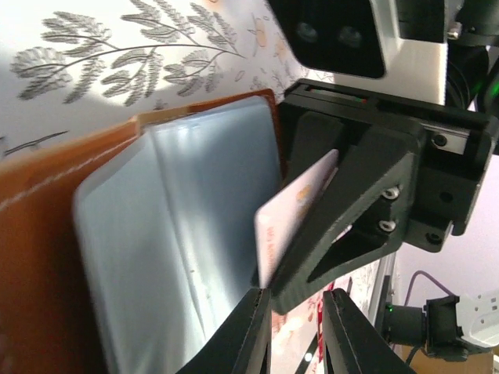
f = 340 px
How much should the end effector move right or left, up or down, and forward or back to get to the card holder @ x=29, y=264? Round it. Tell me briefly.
I'd say 6 centimetres to the left, 2 centimetres up and 1 centimetre back.
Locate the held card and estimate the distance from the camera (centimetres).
x=291, y=205, 12 centimetres
